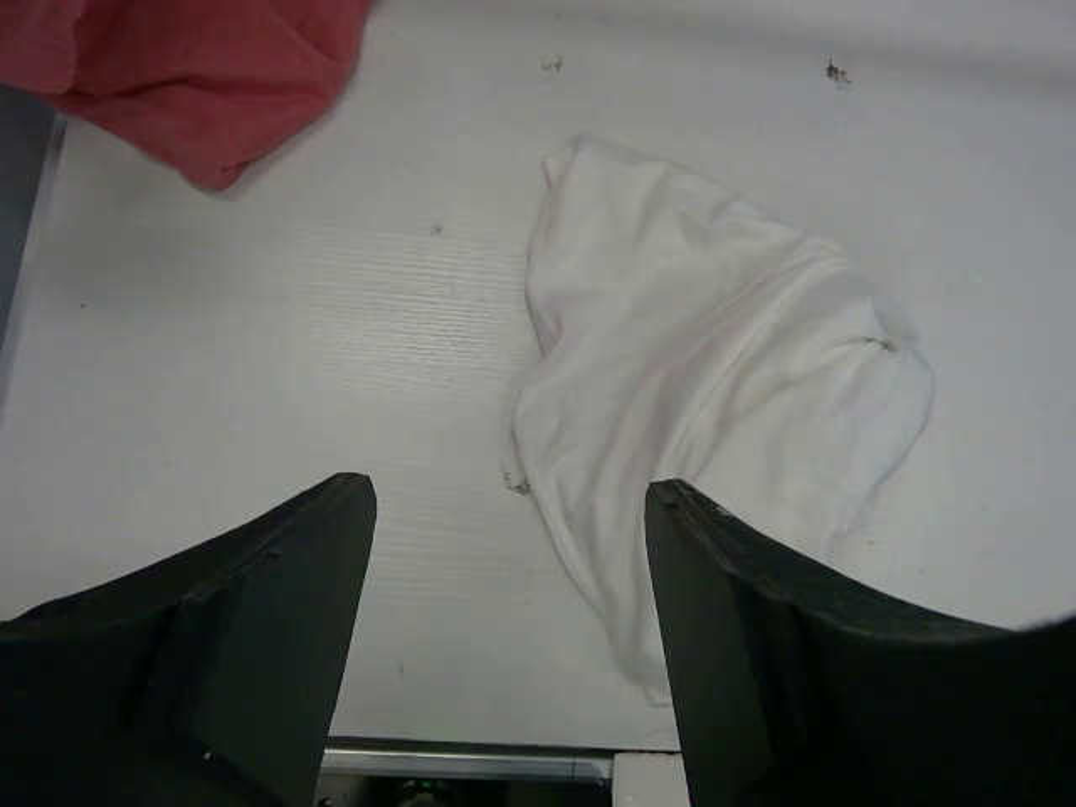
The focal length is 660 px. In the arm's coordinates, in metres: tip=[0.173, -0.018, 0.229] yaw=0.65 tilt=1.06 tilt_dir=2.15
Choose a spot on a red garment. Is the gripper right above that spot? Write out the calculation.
Red garment: pixel (207, 83)
Going straight down, the gripper lands at: (474, 512)
Offset right in the image ≈ -0.158 m
Offset up in the image ≈ 0.240 m
Image right, in the arm's axes = (cos(yaw), sin(yaw)) = (cos(0.65), sin(0.65)) = (0.796, 0.605)
Image up, in the arm's axes = (-sin(yaw), cos(yaw)) = (-0.605, 0.796)
Move = offset right × image right + offset up × image up = -0.158 × (0.796, 0.605) + 0.240 × (-0.605, 0.796) = (-0.271, 0.095) m
Target = tip + move = (0.173, -0.018) + (-0.271, 0.095) = (-0.098, 0.077) m
Length of the move = √((-0.271)² + 0.095²) = 0.287 m
Lined up (within 0.02 m)? 0.287 ≥ 0.02, so no
